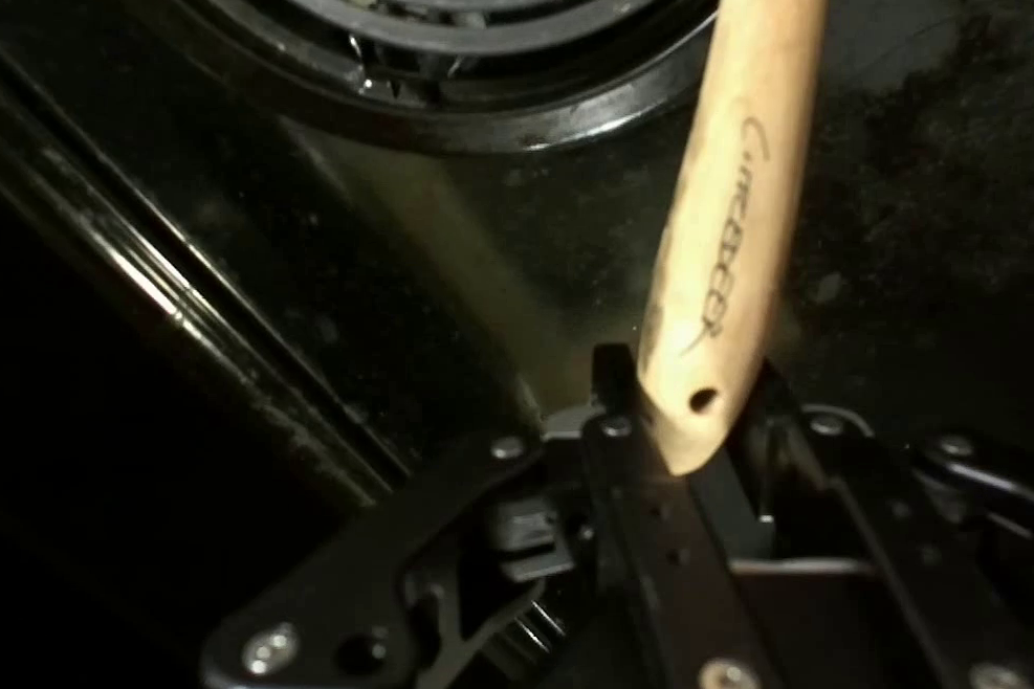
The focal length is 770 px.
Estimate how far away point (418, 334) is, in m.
0.270
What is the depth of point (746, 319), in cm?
13.8
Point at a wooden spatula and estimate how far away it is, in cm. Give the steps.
Position in the image: (738, 208)
Opposite edges: (674, 193), (795, 220)
Span in the image = sqrt((795 - 674)^2 + (220 - 193)^2) = 124 px
Real span ≈ 2.2 cm
Distance from the camera = focal length * real span / span in the image = 770 * 2.2 / 124 = 13.7 cm
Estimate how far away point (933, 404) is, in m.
0.288
